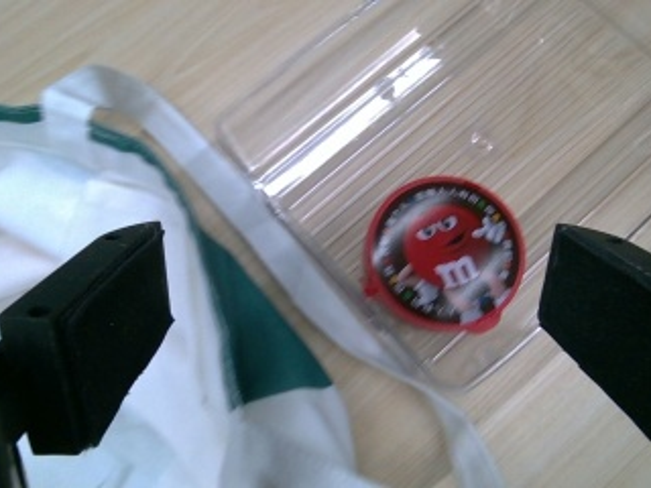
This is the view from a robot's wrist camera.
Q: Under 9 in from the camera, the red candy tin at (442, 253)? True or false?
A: true
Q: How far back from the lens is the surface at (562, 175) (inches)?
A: about 10.5 in
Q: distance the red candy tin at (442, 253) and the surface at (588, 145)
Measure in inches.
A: about 6.1 in
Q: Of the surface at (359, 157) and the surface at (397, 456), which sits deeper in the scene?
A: the surface at (359, 157)
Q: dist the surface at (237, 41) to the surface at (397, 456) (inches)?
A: about 10.9 in
